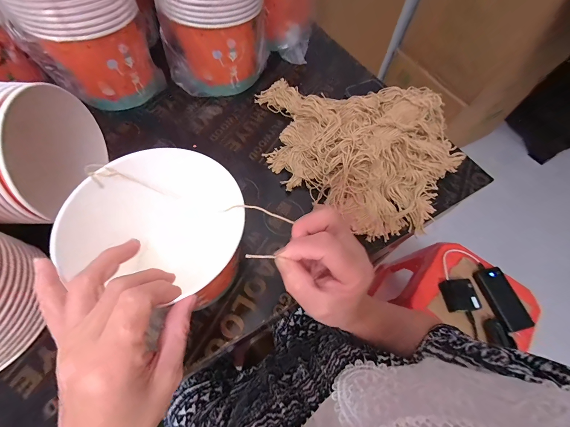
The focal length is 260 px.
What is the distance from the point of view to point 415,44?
1257 mm

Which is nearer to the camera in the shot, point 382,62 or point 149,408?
point 149,408

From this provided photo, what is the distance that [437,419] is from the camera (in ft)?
0.62

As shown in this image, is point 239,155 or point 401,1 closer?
point 239,155

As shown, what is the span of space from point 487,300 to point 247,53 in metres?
0.82

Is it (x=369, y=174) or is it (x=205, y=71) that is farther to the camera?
(x=205, y=71)

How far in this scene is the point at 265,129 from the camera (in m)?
0.49

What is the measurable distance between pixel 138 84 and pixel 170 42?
0.10m

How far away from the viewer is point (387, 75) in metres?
1.56

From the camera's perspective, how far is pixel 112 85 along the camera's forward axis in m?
0.45

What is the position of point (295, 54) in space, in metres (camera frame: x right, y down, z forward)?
(0.026, -0.376, 0.608)

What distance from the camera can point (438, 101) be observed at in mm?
438

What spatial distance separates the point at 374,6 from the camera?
1204 millimetres

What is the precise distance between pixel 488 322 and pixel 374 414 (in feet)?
2.10

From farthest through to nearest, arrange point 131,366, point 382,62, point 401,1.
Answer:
1. point 382,62
2. point 401,1
3. point 131,366

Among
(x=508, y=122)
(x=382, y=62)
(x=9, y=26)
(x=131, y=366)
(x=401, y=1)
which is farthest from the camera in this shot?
(x=508, y=122)

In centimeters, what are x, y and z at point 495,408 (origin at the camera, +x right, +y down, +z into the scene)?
(15.4, 14.2, 18.9)

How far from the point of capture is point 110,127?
0.47 m

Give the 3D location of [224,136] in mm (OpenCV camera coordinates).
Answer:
(-112, -143, 478)

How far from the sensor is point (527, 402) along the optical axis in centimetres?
18.5

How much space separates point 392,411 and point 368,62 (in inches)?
65.82

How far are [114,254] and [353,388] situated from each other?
0.792 feet

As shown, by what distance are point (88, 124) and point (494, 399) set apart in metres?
0.55
